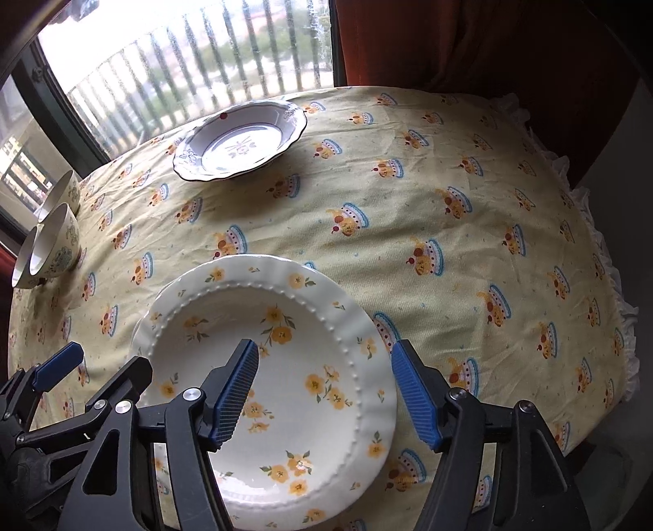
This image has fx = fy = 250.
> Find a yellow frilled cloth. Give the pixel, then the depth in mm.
column 469, row 229, 223 mm
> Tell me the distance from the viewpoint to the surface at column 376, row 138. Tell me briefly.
In this image, the depth of the surface at column 376, row 138 is roughly 282 mm.
